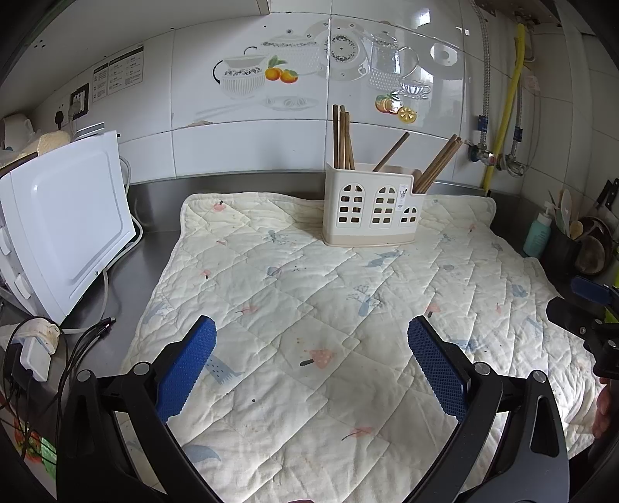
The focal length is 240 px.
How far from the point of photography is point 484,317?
0.27 meters

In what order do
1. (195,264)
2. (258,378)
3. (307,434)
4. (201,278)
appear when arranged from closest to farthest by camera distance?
(307,434) → (258,378) → (201,278) → (195,264)

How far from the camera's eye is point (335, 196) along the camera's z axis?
1.279 feet

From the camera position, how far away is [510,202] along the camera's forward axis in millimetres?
526

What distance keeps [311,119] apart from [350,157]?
0.15 metres

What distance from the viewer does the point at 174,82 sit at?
13.40 inches

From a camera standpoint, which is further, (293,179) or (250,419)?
(293,179)

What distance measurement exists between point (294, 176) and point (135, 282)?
366 mm

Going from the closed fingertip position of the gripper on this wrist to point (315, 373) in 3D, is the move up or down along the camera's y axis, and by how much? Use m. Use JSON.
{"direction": "down", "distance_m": 0.088}

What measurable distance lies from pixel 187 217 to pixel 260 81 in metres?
0.32

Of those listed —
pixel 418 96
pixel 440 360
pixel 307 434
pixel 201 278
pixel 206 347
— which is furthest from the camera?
pixel 418 96

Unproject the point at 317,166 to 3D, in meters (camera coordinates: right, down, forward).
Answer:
(0.012, -0.177, 0.479)

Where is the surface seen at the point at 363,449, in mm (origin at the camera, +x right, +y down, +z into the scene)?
(43, 168, 145)

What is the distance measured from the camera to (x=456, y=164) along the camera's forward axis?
0.49 metres

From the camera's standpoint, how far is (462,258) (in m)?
0.41

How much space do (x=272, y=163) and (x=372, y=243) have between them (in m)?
0.26

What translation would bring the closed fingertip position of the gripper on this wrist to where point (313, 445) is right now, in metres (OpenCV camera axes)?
(0.001, 0.128, 0.019)

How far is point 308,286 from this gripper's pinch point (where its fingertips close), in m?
0.20

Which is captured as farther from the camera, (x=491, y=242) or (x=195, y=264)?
(x=491, y=242)

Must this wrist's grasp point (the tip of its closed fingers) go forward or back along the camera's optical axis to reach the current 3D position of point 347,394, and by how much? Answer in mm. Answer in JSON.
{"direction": "forward", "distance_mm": 65}

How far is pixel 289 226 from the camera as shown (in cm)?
49.0

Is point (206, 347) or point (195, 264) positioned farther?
point (195, 264)

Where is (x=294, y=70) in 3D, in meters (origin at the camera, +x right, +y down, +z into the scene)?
(-0.033, -0.351, 0.366)

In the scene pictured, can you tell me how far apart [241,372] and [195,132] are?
0.45 m

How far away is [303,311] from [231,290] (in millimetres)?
107

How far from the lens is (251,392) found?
0.19 meters

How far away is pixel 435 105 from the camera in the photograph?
412 millimetres
